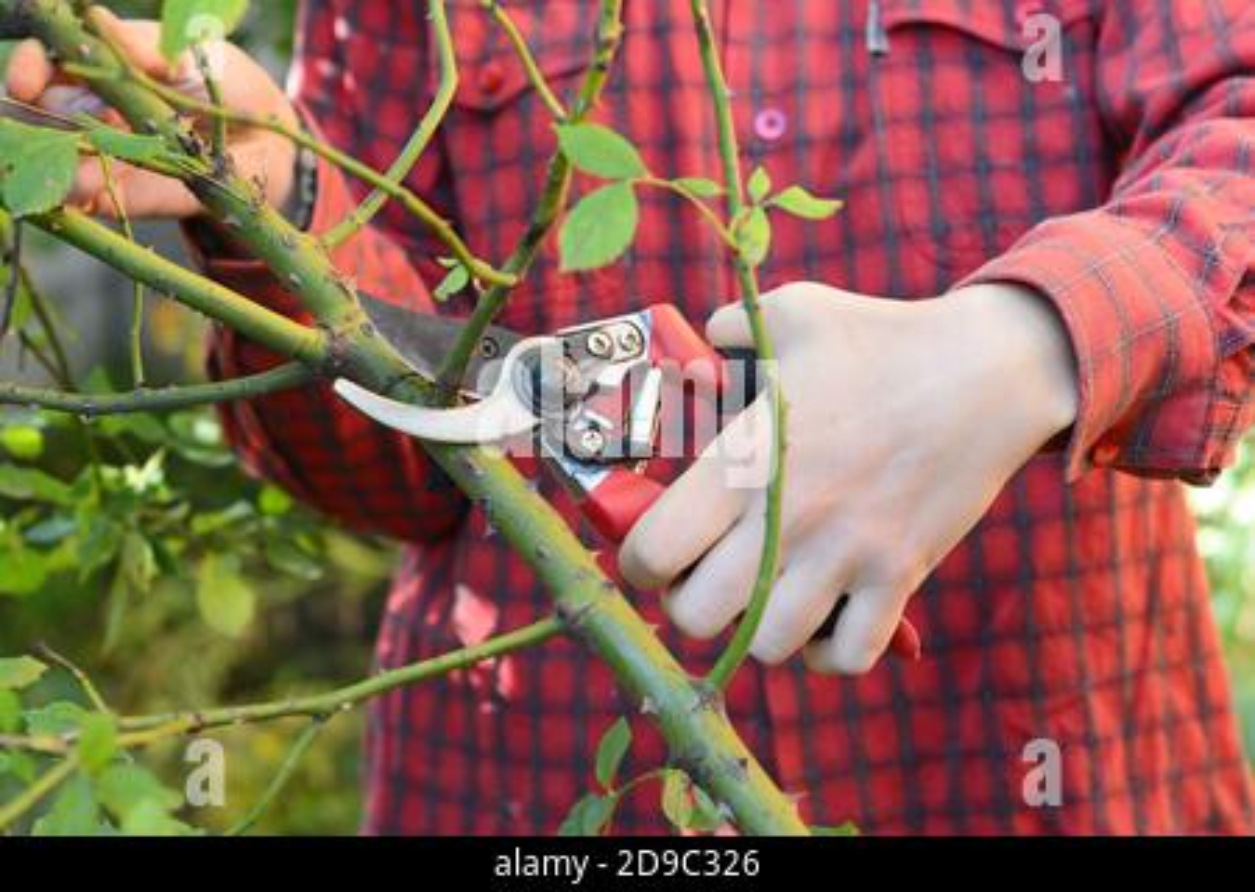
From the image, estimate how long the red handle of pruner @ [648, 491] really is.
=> 5.6in
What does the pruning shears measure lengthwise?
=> 8.0in
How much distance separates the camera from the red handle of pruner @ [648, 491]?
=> 41.6in
